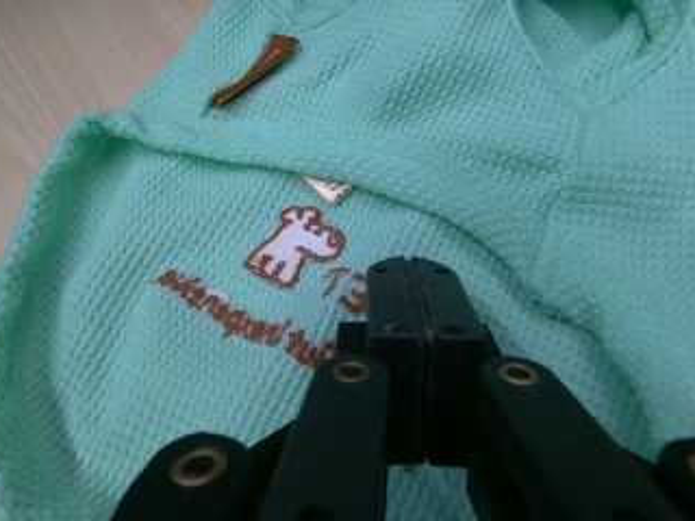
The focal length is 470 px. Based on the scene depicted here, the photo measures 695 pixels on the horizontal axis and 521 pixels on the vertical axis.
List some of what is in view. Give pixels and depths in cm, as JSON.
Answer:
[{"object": "green fabric", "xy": [422, 140], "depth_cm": 13.4}]

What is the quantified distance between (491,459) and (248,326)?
0.073 meters

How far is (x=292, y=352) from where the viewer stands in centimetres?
11.6

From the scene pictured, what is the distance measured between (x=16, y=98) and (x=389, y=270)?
6.01 inches

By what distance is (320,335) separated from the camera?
0.383 feet

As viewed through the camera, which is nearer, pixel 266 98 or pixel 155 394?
pixel 155 394

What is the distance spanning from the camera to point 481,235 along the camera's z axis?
0.119 meters

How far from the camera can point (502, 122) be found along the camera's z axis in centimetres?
12.9

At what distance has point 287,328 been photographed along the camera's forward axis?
11.9cm

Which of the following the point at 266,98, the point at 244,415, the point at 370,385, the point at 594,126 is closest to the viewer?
the point at 370,385

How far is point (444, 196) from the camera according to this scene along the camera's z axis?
0.403ft

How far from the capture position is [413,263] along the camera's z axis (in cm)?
9.8

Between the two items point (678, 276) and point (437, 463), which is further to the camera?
point (678, 276)

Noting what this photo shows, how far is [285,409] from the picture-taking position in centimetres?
10.2

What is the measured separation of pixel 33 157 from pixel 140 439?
100 millimetres

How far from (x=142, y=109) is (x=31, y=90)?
0.046m

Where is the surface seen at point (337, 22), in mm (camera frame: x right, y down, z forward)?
(-3, -81, 160)

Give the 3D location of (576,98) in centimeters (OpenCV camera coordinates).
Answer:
(6.6, -4.7, 13.4)
